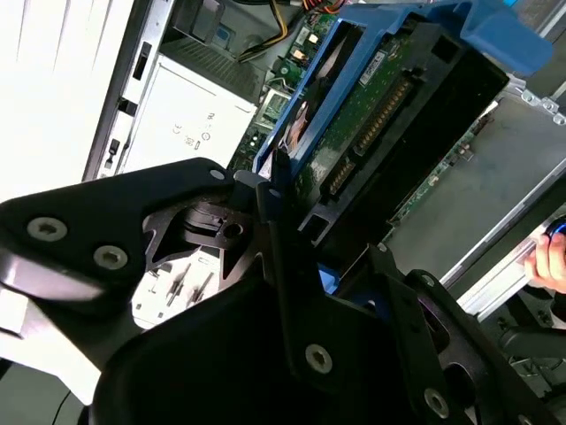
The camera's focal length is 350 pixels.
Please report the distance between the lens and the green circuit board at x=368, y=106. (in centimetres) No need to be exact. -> 12
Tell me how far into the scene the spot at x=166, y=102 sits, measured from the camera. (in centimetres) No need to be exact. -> 26
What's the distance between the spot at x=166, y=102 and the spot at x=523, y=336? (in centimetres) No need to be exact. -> 92
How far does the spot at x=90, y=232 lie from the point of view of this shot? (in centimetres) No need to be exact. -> 7
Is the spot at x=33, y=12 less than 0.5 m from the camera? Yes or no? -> yes
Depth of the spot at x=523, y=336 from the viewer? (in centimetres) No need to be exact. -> 80
